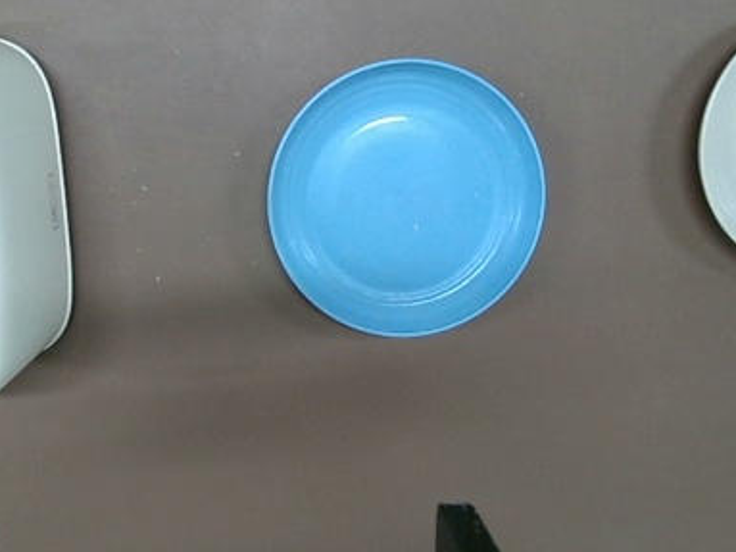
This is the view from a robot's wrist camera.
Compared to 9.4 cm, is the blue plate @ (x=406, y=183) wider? yes
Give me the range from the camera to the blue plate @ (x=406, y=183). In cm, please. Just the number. 54.6
